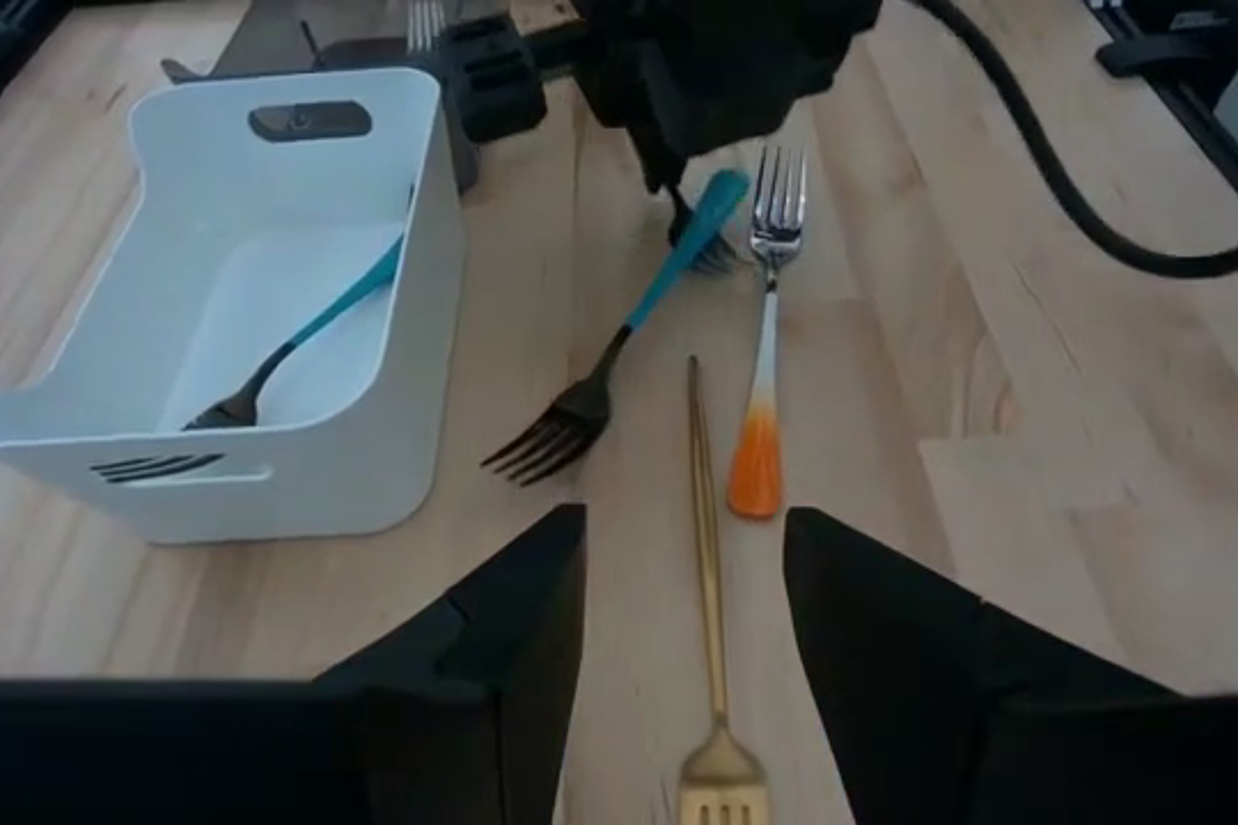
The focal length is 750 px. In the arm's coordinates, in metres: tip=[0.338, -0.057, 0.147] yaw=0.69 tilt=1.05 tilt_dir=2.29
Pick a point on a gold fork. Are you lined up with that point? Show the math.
Gold fork: at (725, 782)
Where the gripper would land, going straight down: (692, 804)
Gap right in the image ~ 0.011 m
Gap up in the image ~ 0.005 m
Image right, in the arm's axes = (cos(yaw), sin(yaw)) = (cos(0.69), sin(0.69)) = (0.771, 0.637)
Image up, in the arm's axes = (-sin(yaw), cos(yaw)) = (-0.637, 0.771)
Move = gap right * image right + gap up * image up = 0.011 * (0.771, 0.637) + 0.005 * (-0.637, 0.771) = (0.005, 0.011) m
Goal = tip + move = (0.338, -0.057) + (0.005, 0.011) = (0.343, -0.046) m
Distance to move = sqrt(0.005**2 + 0.011**2) = 0.012 m
Lined up (within 0.02 m)? 0.012 < 0.02, so yes
